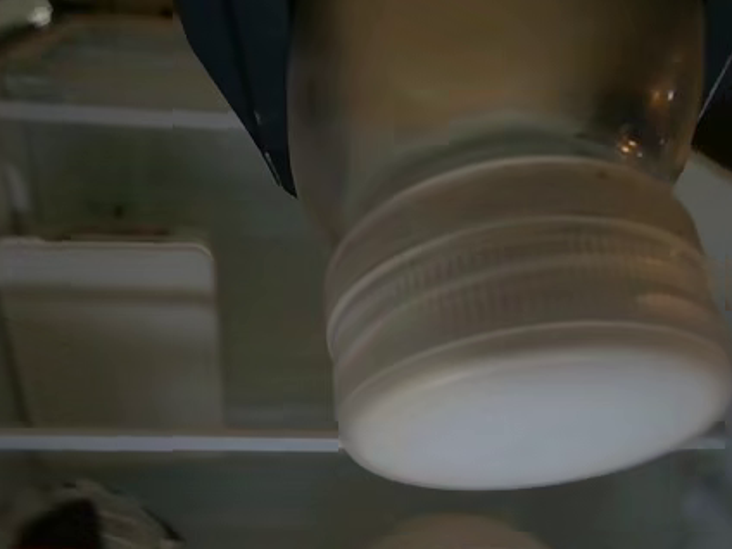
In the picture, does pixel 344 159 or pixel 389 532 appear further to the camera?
pixel 389 532

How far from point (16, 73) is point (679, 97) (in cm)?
47.1

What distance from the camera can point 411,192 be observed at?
0.214ft

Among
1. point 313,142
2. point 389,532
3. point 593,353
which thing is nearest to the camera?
point 593,353

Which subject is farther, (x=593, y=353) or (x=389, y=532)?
(x=389, y=532)

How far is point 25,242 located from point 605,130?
0.435 meters

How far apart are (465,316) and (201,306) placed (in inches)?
16.37

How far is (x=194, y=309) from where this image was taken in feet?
1.502

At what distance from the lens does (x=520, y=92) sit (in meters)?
0.065

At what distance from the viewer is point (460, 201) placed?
62mm

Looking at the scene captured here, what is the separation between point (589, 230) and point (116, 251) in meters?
0.419

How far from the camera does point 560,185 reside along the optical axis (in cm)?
6.1

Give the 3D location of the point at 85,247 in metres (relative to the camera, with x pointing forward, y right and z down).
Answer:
(0.438, -0.176, -0.016)

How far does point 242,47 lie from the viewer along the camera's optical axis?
73 mm

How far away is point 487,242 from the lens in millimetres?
60

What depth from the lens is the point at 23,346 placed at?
452mm

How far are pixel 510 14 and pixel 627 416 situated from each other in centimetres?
4.0

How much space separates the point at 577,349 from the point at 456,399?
0.46 inches

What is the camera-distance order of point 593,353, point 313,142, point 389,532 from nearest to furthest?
1. point 593,353
2. point 313,142
3. point 389,532

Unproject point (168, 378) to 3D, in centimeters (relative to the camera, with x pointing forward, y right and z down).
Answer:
(47.4, -13.6, 7.3)

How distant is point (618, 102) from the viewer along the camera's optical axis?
2.63 inches

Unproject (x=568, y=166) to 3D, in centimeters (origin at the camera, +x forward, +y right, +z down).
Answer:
(6.2, 1.8, -1.0)
